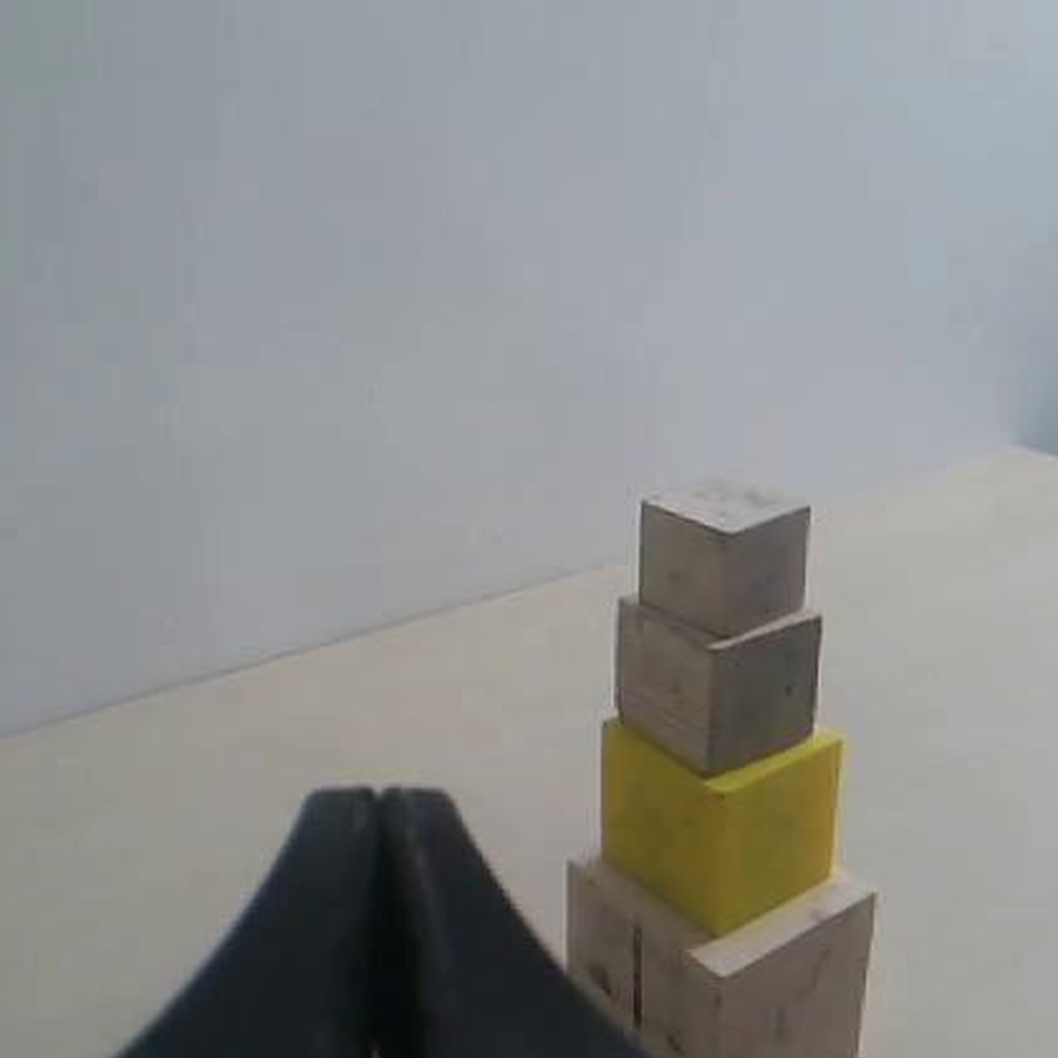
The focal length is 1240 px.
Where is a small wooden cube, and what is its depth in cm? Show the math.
Position in the image: (720, 541)
Endpoints: (639, 553), (806, 562)
Apparent size = sqrt((806 - 639)^2 + (562 - 553)^2) = 167 px
Real size ≈ 5.3 cm
Depth = focal length * real size / apparent size = 1240 * 5.3 / 167 = 39.4 cm
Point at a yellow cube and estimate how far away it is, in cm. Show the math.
Position in the image: (731, 844)
Endpoints: (601, 822), (835, 833)
Apparent size = sqrt((835 - 601)^2 + (833 - 822)^2) = 234 px
Real size ≈ 8.4 cm
Depth = focal length * real size / apparent size = 1240 * 8.4 / 234 = 44.5 cm
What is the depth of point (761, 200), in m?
0.870
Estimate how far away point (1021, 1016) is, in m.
0.503
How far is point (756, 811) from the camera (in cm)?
42.7
